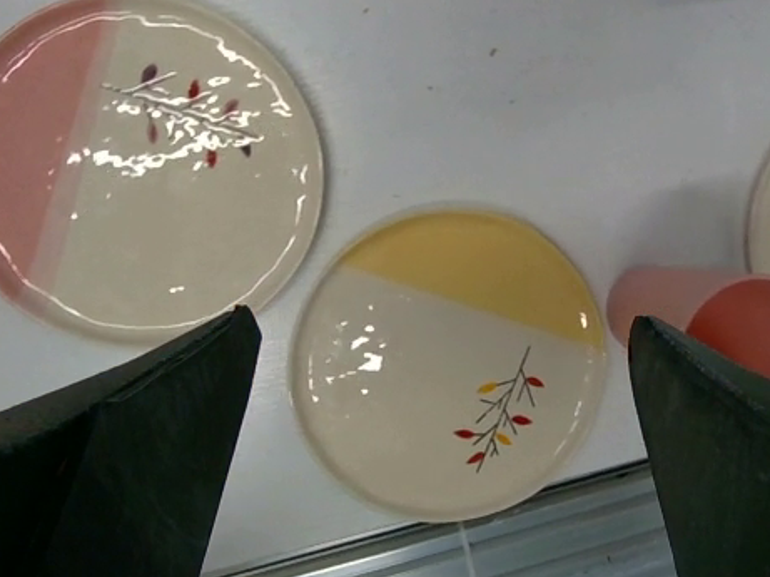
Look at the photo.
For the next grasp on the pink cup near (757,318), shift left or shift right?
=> right
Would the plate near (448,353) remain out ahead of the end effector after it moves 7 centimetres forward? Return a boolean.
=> true
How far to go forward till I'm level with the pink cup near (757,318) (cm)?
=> 12.8 centimetres
